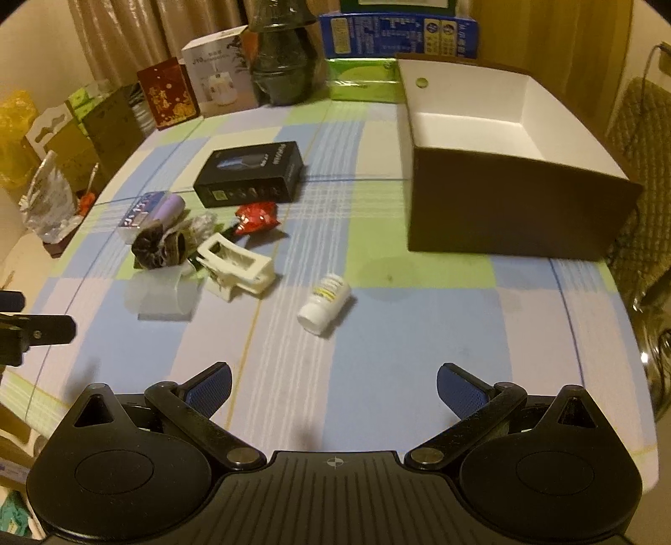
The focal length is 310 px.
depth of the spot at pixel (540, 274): 10.8 inches
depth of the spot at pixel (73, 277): 13.8 inches
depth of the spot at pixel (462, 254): 11.8 inches
